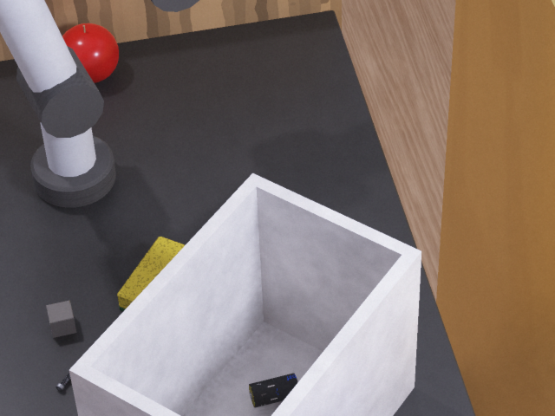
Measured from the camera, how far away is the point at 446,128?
3.250 metres

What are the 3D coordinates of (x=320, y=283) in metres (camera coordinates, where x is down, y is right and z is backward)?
(0.079, 0.045, -1.713)

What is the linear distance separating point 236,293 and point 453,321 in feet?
3.079

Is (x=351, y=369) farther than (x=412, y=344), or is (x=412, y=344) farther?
(x=412, y=344)

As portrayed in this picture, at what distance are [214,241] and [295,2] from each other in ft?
2.037

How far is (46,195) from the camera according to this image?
6.398 feet

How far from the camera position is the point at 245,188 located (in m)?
1.666

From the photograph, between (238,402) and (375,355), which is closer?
(375,355)

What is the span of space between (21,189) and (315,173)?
1.167 ft

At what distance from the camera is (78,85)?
1833 mm

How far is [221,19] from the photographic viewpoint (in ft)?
7.102

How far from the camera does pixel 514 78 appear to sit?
2.020m

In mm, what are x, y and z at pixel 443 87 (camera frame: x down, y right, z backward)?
(-244, 337, -3331)

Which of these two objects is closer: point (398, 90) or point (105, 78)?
point (105, 78)

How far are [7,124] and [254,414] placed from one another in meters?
0.554

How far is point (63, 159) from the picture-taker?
1.923m

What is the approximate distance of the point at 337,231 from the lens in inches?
64.40
